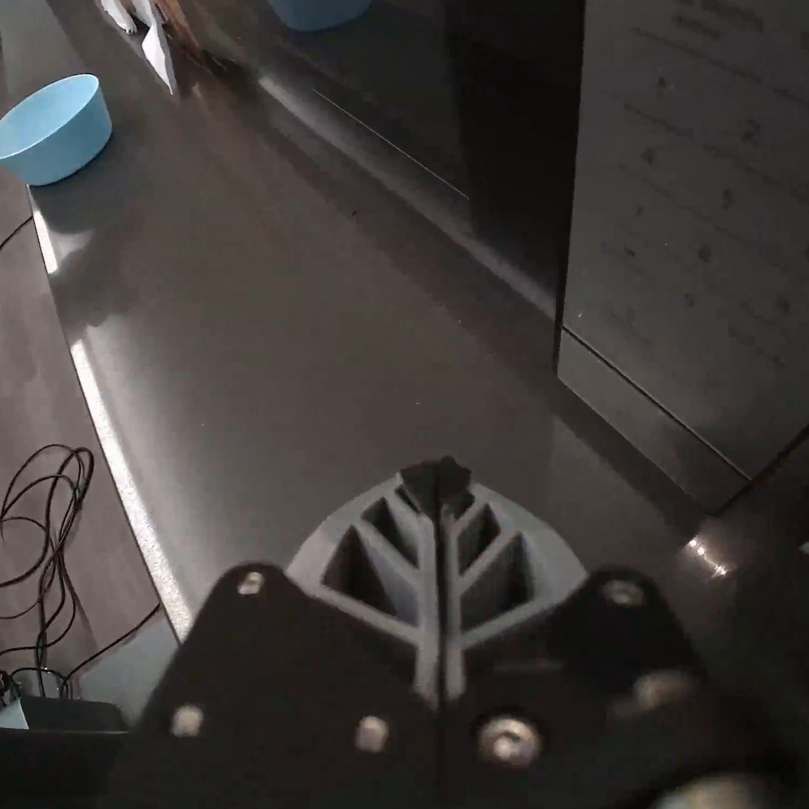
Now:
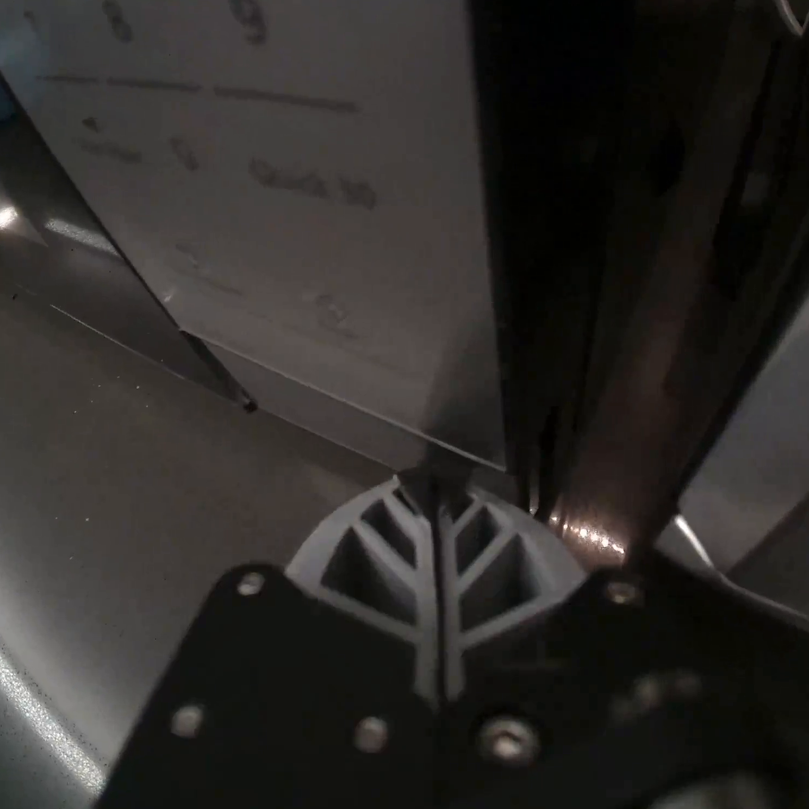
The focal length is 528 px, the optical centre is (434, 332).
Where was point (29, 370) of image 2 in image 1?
[375, 282]
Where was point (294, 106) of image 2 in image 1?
[776, 331]
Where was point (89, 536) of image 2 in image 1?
[422, 416]
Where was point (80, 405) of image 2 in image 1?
[418, 323]
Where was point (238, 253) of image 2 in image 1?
[675, 336]
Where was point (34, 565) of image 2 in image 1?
[376, 423]
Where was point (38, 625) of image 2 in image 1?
[375, 464]
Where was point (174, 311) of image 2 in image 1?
[573, 319]
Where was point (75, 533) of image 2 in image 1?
[410, 411]
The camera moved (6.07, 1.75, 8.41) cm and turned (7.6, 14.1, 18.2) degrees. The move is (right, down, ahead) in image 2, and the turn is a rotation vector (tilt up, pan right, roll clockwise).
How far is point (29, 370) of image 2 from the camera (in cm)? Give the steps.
In image 1: (375, 282)
Lens distortion: too large to triangulate
Estimated depth ≈ 20.1 cm
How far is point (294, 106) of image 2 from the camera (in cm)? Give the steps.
In image 1: (776, 331)
Lens distortion: too large to triangulate
Estimated depth ≈ 4.9 cm
